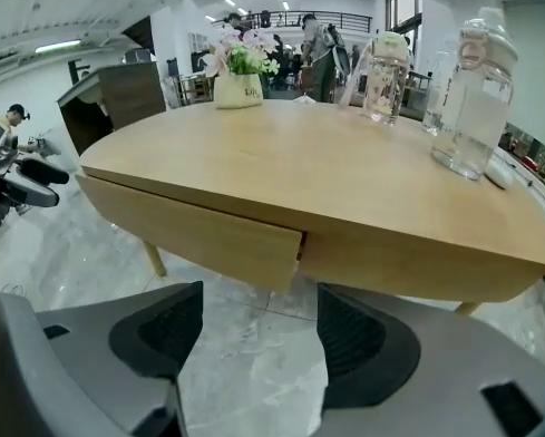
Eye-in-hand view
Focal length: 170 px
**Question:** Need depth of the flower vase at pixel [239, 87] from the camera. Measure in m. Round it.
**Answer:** 0.31

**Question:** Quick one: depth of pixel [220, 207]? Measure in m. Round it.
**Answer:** 0.11

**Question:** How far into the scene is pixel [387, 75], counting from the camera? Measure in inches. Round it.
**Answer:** 9

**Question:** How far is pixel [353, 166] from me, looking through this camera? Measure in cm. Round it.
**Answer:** 13

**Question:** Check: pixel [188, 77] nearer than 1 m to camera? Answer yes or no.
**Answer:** no

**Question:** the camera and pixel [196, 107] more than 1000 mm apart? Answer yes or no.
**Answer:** no

